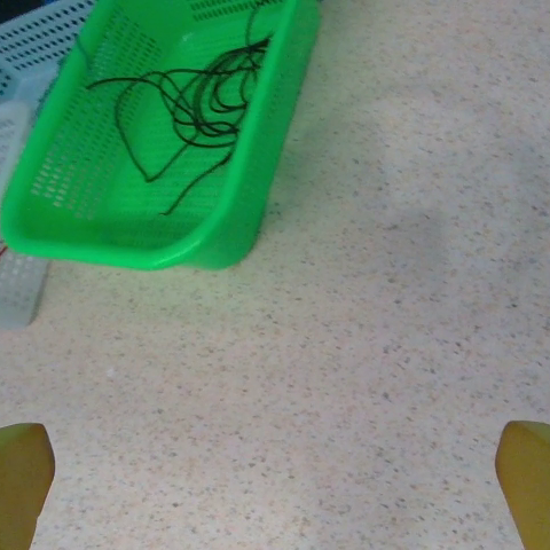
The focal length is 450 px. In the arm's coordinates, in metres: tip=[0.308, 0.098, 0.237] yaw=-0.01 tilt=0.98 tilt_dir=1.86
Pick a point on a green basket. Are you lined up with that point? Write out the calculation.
Green basket: at (79, 203)
Spot straight below the gripper: (421, 478)
Gap right in the picture ≈ -0.301 m
Gap up in the picture ≈ 0.272 m
Picture right, in the arm's axes = (cos(yaw), sin(yaw)) = (cos(-0.01), sin(-0.01)) = (1.000, -0.010)
Picture up, in the arm's axes = (-sin(yaw), cos(yaw)) = (0.010, 1.000)
Move = gap right × picture right + gap up × picture up = -0.301 × (1.000, -0.010) + 0.272 × (0.010, 1.000) = (-0.298, 0.275) m
Target = tip + move = (0.308, 0.098) + (-0.298, 0.275) = (0.010, 0.373) m
Distance to move = √((-0.298)² + 0.275²) = 0.405 m
Lined up (within 0.02 m)? 0.405 ≥ 0.02, so no
